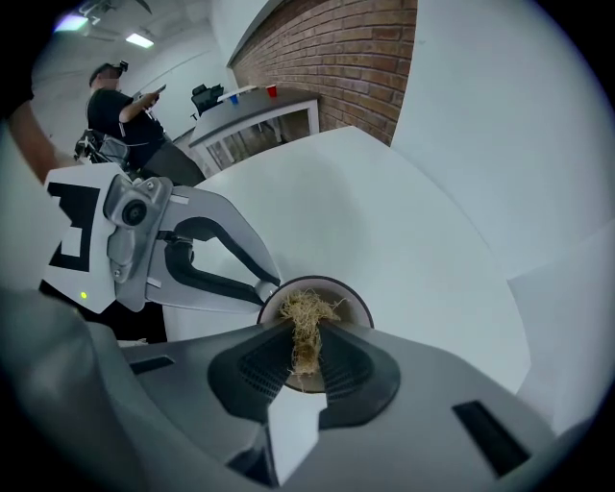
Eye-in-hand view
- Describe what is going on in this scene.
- A gripper holds a clump of dry, straw-like fibres over a round container on a white surface, with a second gripper at the container's rim. In the background, a person in dark clothes and a cap stands near a table by a brick wall.
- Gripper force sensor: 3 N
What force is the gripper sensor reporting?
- The gripper force sensor is reporting 3 N.
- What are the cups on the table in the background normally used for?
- They are normally used for holding drinks.
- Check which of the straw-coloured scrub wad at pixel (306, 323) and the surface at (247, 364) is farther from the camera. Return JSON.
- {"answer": "straw-coloured scrub wad at pixel (306, 323)"}
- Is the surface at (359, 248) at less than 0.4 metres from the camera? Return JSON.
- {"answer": true}
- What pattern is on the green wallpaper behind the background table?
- It's not green wallpaper; it's a brick wall.
